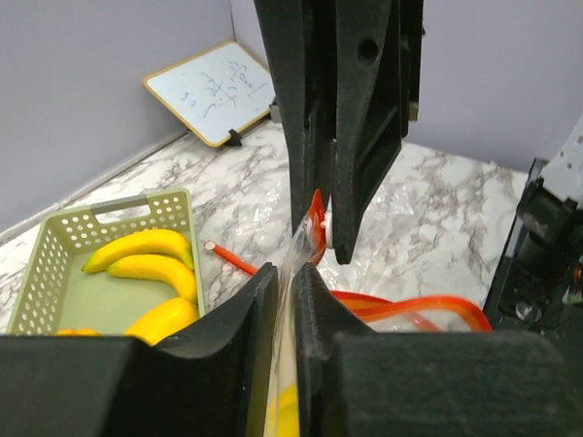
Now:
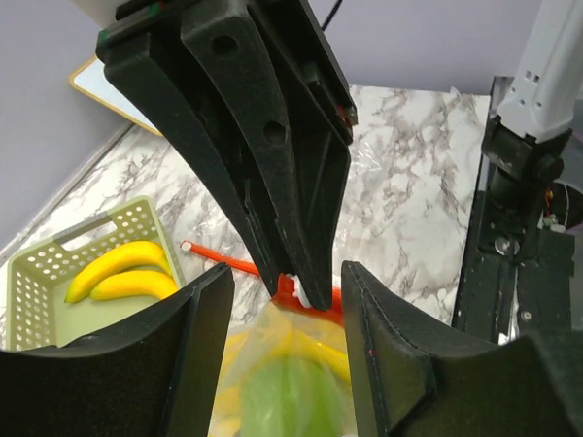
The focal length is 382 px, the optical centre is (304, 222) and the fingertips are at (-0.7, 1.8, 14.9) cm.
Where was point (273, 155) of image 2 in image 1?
[356, 73]
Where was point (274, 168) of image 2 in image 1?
[352, 87]
